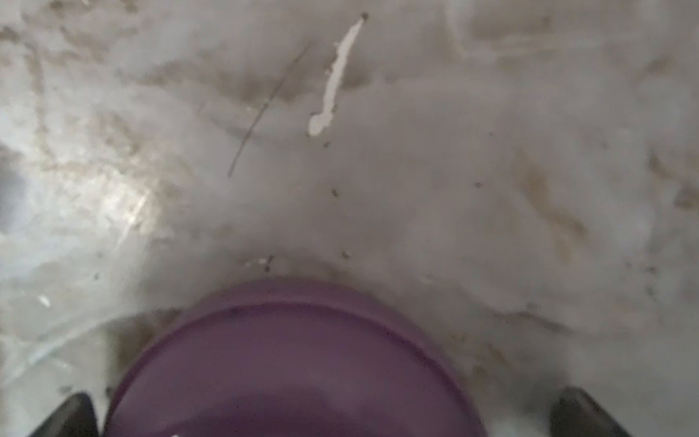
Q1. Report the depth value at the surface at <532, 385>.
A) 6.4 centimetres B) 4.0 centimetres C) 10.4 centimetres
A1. C) 10.4 centimetres

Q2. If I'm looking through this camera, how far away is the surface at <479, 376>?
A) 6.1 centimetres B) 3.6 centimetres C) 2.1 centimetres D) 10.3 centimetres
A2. D) 10.3 centimetres

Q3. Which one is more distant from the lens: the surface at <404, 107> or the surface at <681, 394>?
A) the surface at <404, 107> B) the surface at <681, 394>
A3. B) the surface at <681, 394>

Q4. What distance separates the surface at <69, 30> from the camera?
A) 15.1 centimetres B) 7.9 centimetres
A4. B) 7.9 centimetres

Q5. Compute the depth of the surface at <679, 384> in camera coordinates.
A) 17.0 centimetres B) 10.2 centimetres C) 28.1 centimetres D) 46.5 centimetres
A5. B) 10.2 centimetres

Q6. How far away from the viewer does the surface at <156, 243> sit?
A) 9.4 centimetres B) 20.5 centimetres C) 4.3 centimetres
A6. A) 9.4 centimetres

